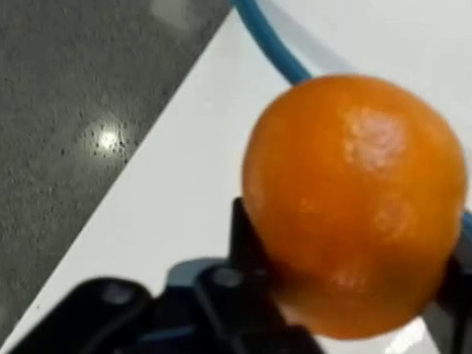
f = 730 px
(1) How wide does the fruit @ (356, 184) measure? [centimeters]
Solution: About 4.5 centimeters
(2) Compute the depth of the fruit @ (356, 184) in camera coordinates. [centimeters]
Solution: About 14.2 centimeters
